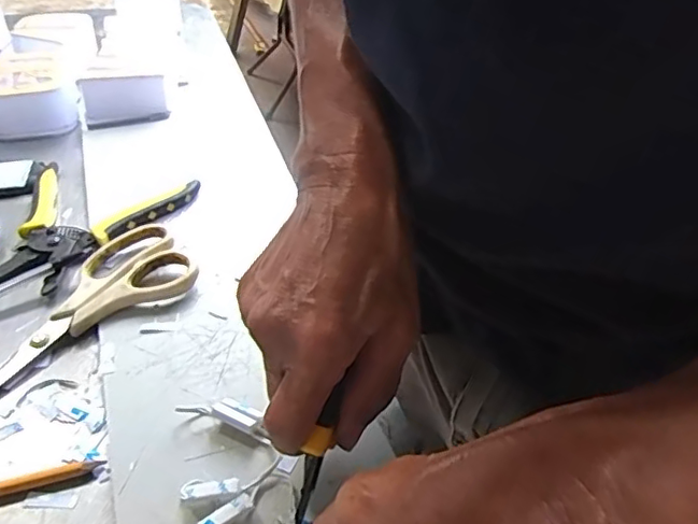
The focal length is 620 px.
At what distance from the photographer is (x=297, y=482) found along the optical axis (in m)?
0.31

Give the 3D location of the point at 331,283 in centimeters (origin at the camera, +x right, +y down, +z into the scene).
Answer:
(-0.8, 0.9, 26.6)

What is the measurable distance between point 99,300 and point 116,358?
1.85 inches

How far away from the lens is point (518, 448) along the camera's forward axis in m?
0.20

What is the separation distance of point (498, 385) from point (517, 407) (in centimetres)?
1.8

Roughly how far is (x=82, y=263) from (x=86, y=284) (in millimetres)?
33

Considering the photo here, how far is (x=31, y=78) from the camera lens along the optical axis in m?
0.61

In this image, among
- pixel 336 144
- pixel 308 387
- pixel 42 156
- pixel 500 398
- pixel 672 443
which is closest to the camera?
pixel 672 443

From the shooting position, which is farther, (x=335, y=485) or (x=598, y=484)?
(x=335, y=485)

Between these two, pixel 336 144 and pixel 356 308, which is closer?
pixel 356 308

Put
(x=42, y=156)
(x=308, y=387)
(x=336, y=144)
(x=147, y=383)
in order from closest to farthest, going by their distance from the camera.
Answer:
(x=308, y=387), (x=336, y=144), (x=147, y=383), (x=42, y=156)

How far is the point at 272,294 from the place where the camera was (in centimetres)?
27.3

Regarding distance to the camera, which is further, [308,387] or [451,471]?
[308,387]

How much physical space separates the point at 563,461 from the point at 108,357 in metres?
0.28

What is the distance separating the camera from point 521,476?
194mm

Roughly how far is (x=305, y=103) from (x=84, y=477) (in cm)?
22.0

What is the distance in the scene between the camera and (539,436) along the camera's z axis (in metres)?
0.20

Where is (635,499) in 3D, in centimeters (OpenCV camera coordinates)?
(8.7, 7.3, 19.3)

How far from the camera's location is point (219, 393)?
1.167 ft

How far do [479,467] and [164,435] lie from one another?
19.3 centimetres

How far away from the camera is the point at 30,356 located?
1.210ft

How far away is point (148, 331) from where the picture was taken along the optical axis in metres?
0.39

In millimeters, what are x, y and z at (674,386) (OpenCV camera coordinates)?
(107, 41, 207)
